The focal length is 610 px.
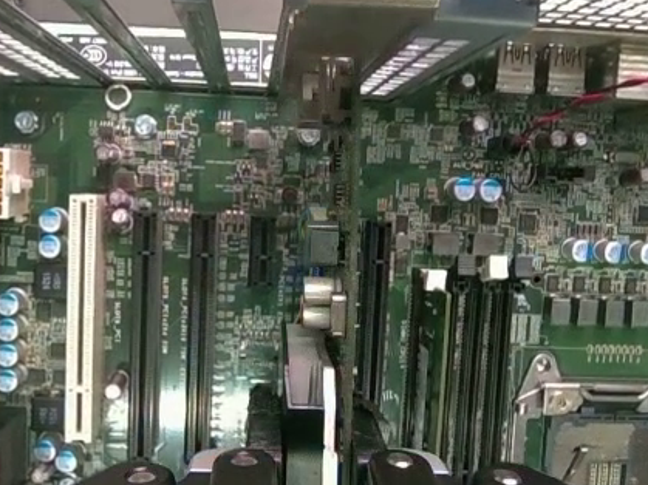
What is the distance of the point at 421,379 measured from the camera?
0.756ft

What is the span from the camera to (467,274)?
0.689ft

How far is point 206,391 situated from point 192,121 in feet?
0.323

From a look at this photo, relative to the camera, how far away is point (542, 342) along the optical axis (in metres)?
0.236

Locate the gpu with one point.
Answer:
[310,357]

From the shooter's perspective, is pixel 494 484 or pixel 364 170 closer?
pixel 494 484

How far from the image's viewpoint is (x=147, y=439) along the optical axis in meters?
0.220

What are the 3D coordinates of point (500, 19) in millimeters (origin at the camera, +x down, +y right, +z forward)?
(-41, 32, 113)

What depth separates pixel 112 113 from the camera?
0.687 feet

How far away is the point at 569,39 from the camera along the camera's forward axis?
19.8 centimetres

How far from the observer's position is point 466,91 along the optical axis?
0.724 ft

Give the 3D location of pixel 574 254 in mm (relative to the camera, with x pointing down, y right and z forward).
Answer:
(4, 90, 224)

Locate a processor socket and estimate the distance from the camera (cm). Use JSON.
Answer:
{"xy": [600, 427], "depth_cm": 24.0}

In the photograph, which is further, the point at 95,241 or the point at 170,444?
the point at 170,444

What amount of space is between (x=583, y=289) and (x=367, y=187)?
9.1cm

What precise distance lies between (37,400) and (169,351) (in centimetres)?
4.9

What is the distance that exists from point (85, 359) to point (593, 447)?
192 mm

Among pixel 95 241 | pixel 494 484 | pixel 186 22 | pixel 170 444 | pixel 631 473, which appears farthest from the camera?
pixel 631 473

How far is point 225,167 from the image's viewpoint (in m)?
0.216
